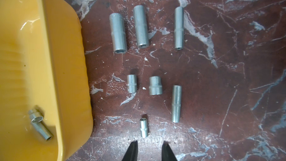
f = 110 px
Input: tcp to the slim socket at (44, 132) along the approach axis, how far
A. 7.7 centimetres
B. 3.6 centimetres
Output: A
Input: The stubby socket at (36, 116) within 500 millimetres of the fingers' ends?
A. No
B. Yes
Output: B
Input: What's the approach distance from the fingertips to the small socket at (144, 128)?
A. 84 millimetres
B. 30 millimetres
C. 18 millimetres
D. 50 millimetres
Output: D
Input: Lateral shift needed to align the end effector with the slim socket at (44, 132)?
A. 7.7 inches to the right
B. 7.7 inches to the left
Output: B
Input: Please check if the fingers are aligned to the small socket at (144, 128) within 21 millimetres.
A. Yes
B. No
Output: B
